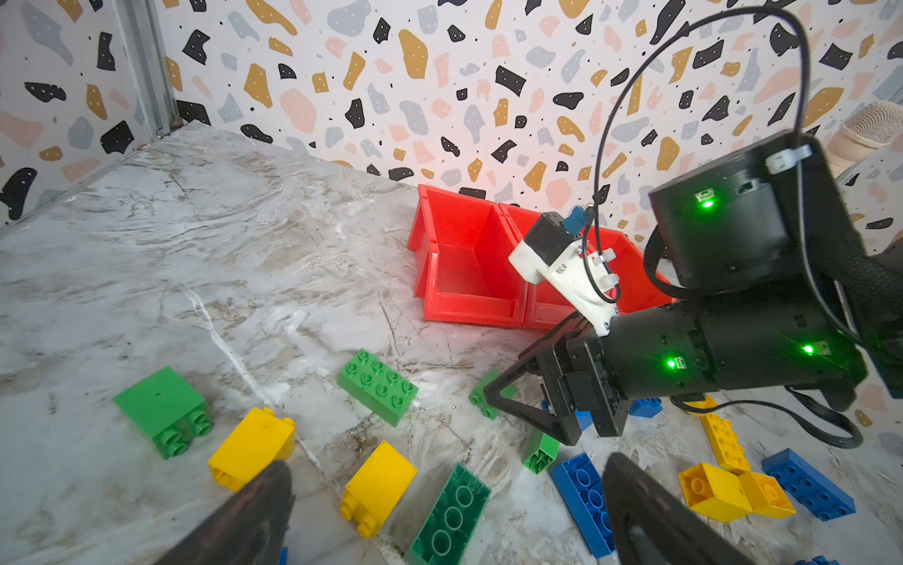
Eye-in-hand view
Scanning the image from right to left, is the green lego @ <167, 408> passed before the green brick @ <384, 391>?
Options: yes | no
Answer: no
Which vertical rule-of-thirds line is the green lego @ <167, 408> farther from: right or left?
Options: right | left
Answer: right
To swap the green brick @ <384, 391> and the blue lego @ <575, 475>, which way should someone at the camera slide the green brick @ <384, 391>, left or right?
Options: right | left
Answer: right
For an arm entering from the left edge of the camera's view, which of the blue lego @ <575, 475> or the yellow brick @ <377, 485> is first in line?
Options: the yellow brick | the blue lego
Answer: the yellow brick
